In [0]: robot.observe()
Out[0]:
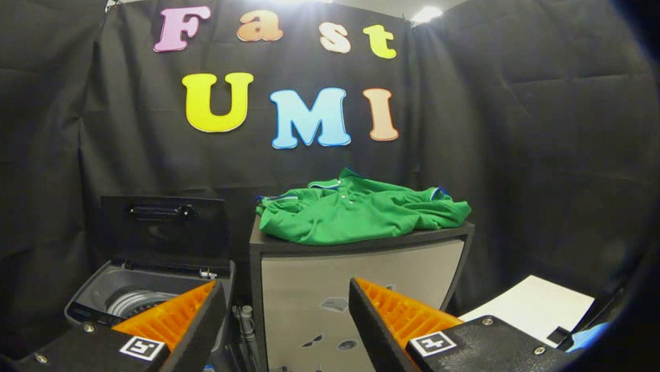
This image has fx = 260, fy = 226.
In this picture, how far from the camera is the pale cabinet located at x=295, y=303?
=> From the look of it, the pale cabinet located at x=295, y=303 is 0.358 m from the camera.
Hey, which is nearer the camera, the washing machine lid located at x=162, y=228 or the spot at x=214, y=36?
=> Comparing how far the washing machine lid located at x=162, y=228 and the spot at x=214, y=36 are from the camera, the nearer is the washing machine lid located at x=162, y=228.
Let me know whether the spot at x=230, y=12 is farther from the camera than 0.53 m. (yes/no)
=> yes
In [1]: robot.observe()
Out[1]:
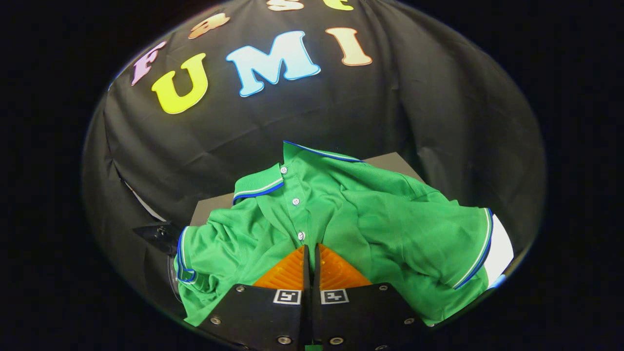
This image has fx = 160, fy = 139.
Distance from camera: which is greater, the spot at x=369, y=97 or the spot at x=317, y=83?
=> Depth comparison of the spot at x=369, y=97 and the spot at x=317, y=83: the farther is the spot at x=369, y=97.
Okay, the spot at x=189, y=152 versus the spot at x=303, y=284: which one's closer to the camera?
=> For the spot at x=189, y=152 versus the spot at x=303, y=284, closer to the camera is the spot at x=303, y=284.
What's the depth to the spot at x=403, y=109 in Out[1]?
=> From the lens, the spot at x=403, y=109 in Out[1] is about 0.668 m away.
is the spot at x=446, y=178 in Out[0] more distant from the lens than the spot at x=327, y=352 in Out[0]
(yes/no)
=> yes
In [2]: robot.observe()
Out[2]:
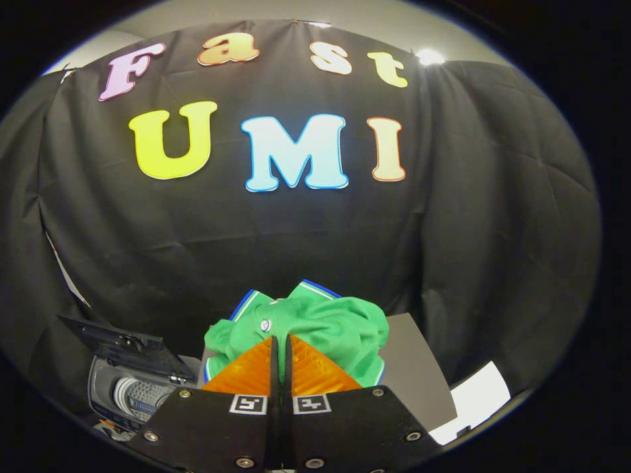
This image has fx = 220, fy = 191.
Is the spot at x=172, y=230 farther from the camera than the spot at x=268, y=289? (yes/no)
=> no
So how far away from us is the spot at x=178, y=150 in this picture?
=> From the lens, the spot at x=178, y=150 is about 0.586 m away.
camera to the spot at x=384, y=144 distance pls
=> The distance from the camera to the spot at x=384, y=144 is 0.775 m.
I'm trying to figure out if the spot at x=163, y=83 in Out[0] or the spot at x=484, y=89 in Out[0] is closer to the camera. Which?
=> Between the spot at x=163, y=83 in Out[0] and the spot at x=484, y=89 in Out[0], the one that comes first in depth is the spot at x=163, y=83 in Out[0].
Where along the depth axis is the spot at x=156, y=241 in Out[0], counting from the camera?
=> The scene depth at the spot at x=156, y=241 in Out[0] is 0.562 m.
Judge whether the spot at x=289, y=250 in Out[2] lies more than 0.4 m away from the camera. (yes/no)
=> yes
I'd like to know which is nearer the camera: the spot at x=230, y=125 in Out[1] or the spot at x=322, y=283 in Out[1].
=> Out of the spot at x=230, y=125 in Out[1] and the spot at x=322, y=283 in Out[1], closest to the camera is the spot at x=322, y=283 in Out[1].
